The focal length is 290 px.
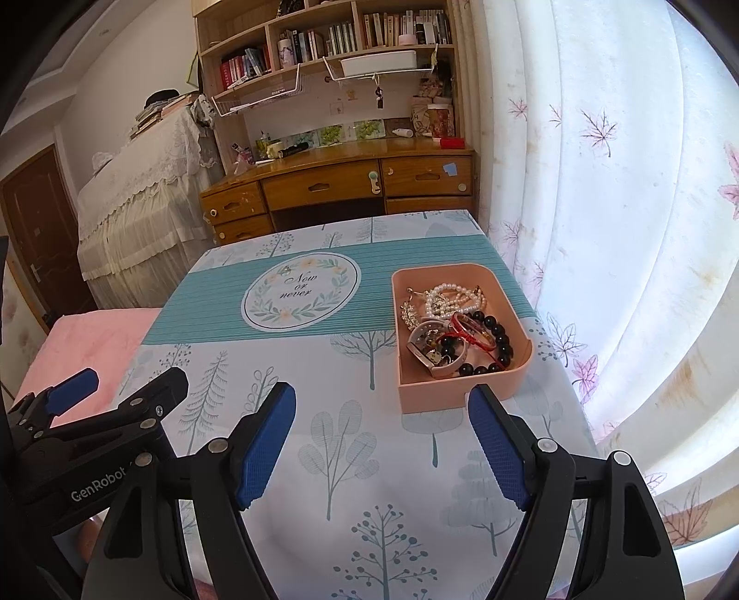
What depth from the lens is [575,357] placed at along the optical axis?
42.0 cm

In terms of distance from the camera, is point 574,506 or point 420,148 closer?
point 574,506

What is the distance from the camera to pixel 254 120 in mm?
1231

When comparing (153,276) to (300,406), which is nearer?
(300,406)

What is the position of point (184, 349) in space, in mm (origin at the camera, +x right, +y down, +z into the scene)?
(-316, 51, 373)

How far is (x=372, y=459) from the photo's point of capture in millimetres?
232

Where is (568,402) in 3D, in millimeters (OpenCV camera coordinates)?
(194, 88, 237)

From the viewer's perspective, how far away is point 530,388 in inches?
10.19

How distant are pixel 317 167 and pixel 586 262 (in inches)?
38.20

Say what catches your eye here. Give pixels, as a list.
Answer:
- black bead bracelet (497,337)
- pale bangle (439,365)
- pearl bracelet (455,298)
- pink open box (462,395)

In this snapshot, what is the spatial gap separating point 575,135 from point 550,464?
0.41 metres

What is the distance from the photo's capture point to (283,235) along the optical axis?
0.62m

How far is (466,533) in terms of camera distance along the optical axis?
17.0 cm

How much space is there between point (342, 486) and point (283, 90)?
1739 millimetres

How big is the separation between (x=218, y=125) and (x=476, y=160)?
1.26 m

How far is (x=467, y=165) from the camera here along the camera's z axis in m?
0.90

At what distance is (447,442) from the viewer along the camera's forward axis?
0.23 meters

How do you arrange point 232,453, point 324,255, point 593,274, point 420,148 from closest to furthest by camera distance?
point 232,453, point 593,274, point 324,255, point 420,148
